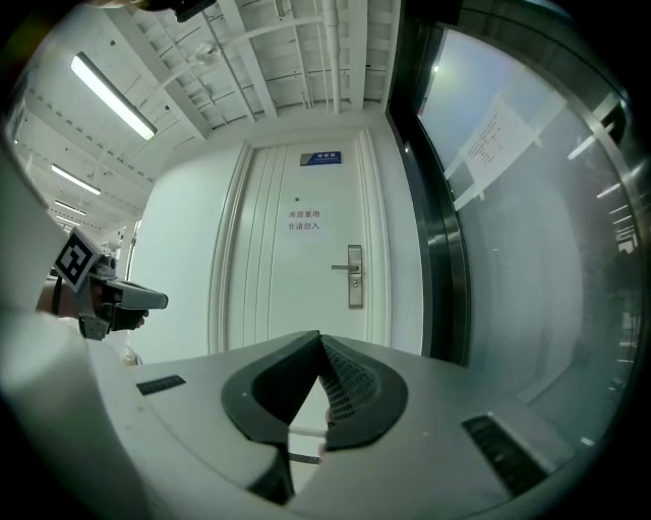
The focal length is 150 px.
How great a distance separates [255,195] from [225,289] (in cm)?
65.2

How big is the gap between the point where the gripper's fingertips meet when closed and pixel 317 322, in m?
0.714

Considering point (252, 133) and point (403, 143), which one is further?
point (252, 133)

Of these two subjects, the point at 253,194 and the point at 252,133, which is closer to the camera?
the point at 253,194

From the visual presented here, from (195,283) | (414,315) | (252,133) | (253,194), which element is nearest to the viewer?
(414,315)

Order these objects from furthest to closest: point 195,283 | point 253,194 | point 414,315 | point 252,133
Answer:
1. point 252,133
2. point 253,194
3. point 195,283
4. point 414,315

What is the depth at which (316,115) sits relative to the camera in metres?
1.100

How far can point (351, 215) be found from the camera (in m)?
0.879

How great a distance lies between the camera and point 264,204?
94.1 cm

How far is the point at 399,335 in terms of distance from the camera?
68.1cm

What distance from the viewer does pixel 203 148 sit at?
1141 millimetres

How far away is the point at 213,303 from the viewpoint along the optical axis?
2.561 ft

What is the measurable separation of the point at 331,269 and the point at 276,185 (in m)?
0.688

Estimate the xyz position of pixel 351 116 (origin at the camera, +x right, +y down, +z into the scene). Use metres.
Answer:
(0.237, -1.264, 1.072)

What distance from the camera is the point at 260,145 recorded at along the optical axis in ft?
3.419

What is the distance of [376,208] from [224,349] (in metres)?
1.216

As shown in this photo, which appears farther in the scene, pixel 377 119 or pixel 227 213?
pixel 377 119

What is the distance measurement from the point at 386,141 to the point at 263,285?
4.402ft

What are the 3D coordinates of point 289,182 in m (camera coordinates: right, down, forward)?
(-0.240, -0.512, 0.968)

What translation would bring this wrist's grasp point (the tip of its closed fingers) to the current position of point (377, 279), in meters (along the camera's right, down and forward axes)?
(0.272, 0.058, 0.634)

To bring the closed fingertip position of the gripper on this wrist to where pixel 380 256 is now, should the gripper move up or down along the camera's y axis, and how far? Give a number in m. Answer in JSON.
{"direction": "up", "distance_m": 0.059}

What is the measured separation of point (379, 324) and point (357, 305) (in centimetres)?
14.7

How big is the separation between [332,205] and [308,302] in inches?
22.74

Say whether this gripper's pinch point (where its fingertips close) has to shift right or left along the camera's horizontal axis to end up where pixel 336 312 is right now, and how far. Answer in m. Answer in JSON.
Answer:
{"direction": "right", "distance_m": 0.066}

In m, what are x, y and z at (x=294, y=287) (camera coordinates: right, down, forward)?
(-0.164, 0.164, 0.810)

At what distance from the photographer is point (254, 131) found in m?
1.106

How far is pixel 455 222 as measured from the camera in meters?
0.626
